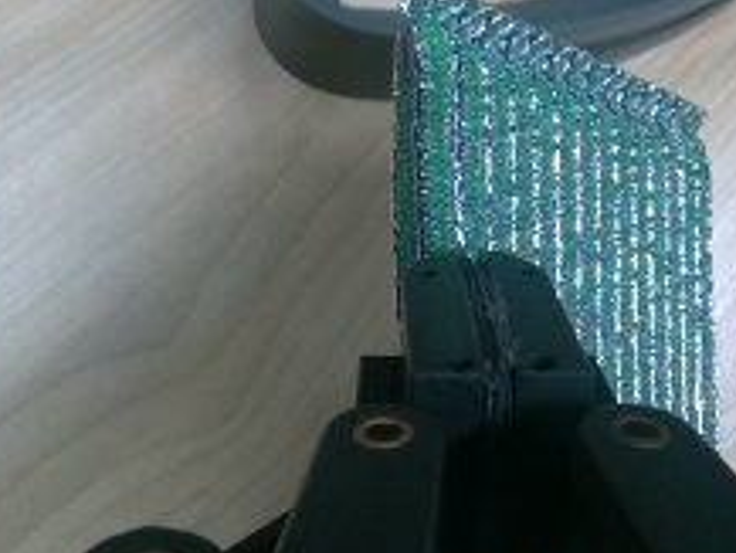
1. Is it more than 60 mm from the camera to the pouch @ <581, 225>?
Yep
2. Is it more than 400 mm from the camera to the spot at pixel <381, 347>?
Nope
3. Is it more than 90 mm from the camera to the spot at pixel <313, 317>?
Yep
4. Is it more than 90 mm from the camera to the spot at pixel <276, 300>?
Yep
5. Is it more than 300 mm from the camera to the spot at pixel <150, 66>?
Nope
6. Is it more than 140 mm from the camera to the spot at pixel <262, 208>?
Yep
